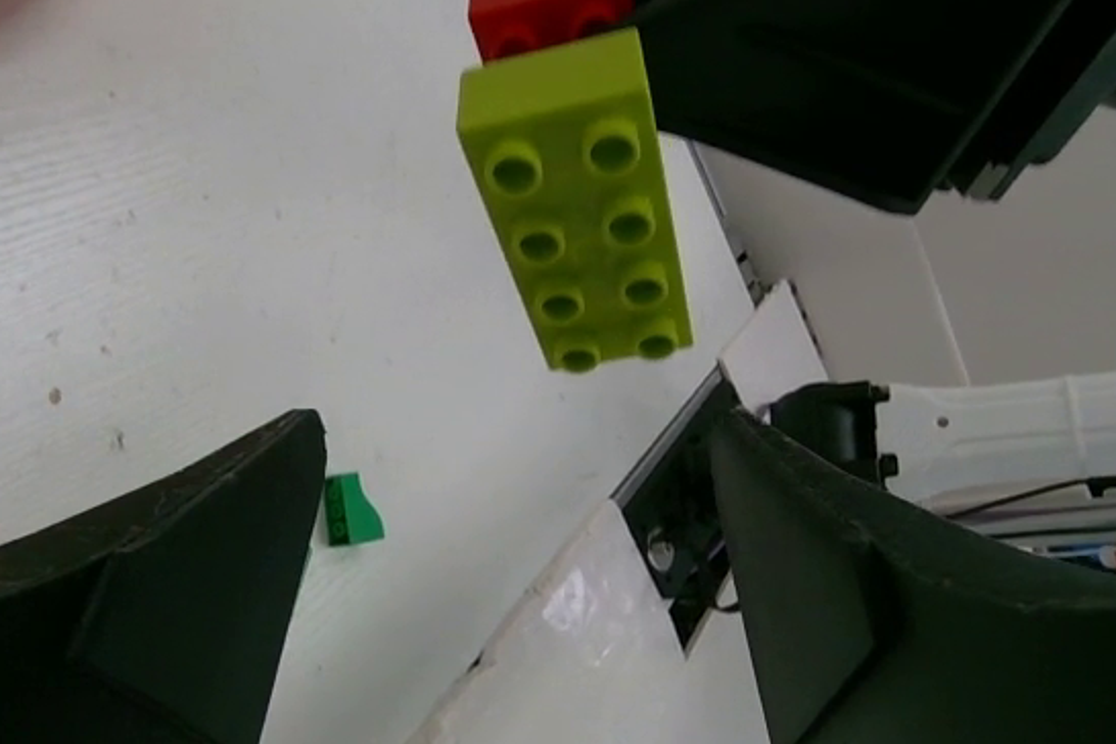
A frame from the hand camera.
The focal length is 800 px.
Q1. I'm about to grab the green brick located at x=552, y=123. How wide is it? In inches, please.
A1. 1.2 inches, roughly.

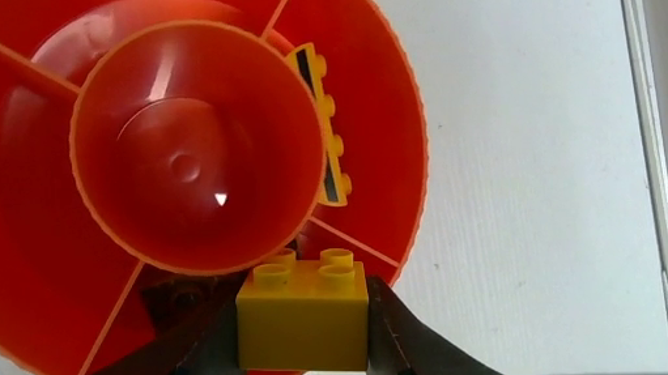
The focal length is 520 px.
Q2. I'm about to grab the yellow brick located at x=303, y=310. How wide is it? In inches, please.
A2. 1.2 inches, roughly.

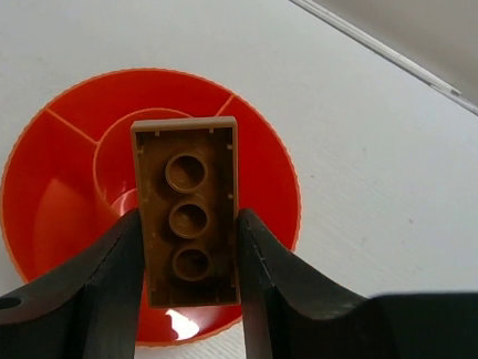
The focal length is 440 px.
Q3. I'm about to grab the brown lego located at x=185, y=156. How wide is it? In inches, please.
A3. 1.2 inches, roughly.

